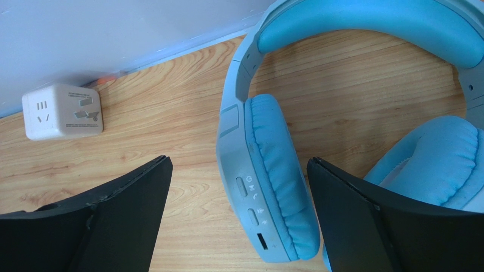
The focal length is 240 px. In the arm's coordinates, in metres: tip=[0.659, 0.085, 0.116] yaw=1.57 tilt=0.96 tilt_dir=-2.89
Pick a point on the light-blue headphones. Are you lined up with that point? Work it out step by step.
Light-blue headphones: pixel (429, 169)
Going straight down, the gripper lands at: (237, 163)
Gap right in the picture ≈ 0.102 m
Gap up in the picture ≈ -0.002 m
Picture right, in the arm's axes = (cos(yaw), sin(yaw)) = (cos(1.57), sin(1.57)) = (0.001, 1.000)
Picture up, in the arm's axes = (-sin(yaw), cos(yaw)) = (-1.000, 0.001)
Move = gap right * picture right + gap up * picture up = 0.102 * (0.001, 1.000) + (-0.002) * (-1.000, 0.001) = (0.002, 0.102) m
Goal = tip + move = (0.659, 0.085) + (0.002, 0.102) = (0.661, 0.187) m
Length of the move = sqrt(0.002^2 + 0.102^2) = 0.102 m
Lined up (within 0.02 m)? 0.102 >= 0.02, so no
